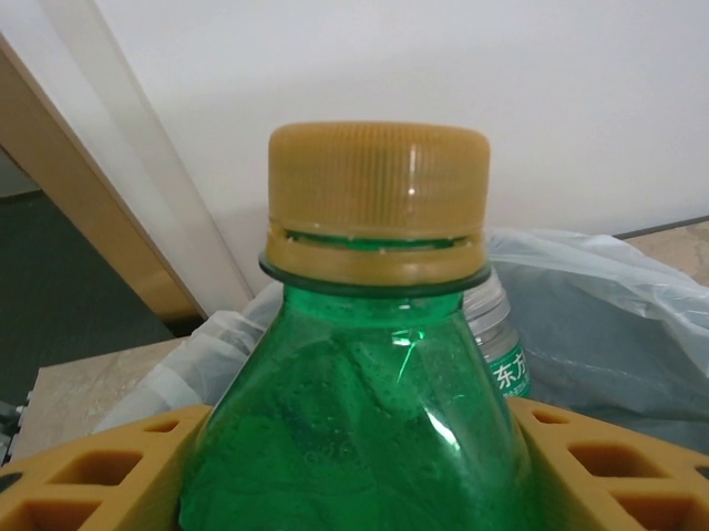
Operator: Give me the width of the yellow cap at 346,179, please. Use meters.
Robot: Close to 0.024 meters.
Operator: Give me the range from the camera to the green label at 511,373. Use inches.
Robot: Somewhere near 6.0 inches.
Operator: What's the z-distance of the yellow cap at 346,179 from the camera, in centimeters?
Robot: Close to 6.4 centimeters.
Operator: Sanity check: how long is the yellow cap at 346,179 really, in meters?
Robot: Best guess, 0.036 meters.
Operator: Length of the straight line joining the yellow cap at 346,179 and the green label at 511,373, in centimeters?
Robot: I get 11.6 centimeters.
